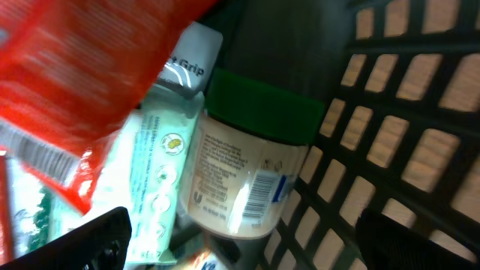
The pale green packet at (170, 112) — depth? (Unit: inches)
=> 5.5 in
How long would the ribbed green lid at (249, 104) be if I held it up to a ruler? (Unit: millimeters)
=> 62 mm
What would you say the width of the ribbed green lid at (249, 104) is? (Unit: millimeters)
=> 23 mm
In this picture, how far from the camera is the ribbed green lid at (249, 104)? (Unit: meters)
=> 0.114 m
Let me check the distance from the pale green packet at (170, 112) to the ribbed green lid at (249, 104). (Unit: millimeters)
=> 51 mm
